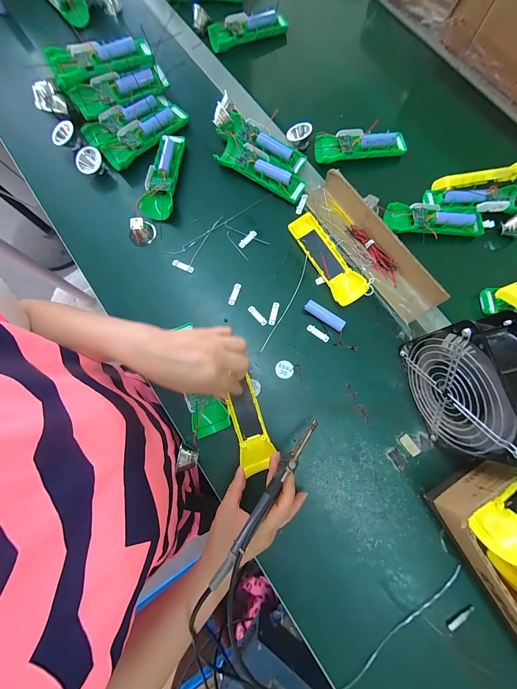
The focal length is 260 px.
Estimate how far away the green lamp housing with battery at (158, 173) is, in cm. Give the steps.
Opposite edges: (169, 135), (152, 220)
Actual span ~ 15.2 cm
Span in pixels = sqrt((169 - 152)**2 + (220 - 135)**2) = 87 px
Depth = focal length * actual span / span in pixels = 260 * 15.2 / 87 = 45.4 cm
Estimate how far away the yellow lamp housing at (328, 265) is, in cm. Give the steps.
Opposite edges: (301, 216), (357, 300)
Actual span ~ 16.4 cm
Span in pixels = sqrt((357 - 301)**2 + (300 - 216)**2) = 101 px
Depth = focal length * actual span / span in pixels = 260 * 16.4 / 101 = 42.2 cm
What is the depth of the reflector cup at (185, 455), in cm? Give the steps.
Opposite edges: (182, 442), (182, 471)
Actual span ~ 4.1 cm
Span in pixels = 471 - 442 = 29 px
Depth = focal length * actual span / span in pixels = 260 * 4.1 / 29 = 36.8 cm
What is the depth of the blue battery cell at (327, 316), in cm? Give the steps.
Opposite edges: (305, 304), (343, 328)
Actual span ~ 7.0 cm
Span in pixels = sqrt((343 - 305)**2 + (328 - 304)**2) = 45 px
Depth = focal length * actual span / span in pixels = 260 * 7.0 / 45 = 40.4 cm
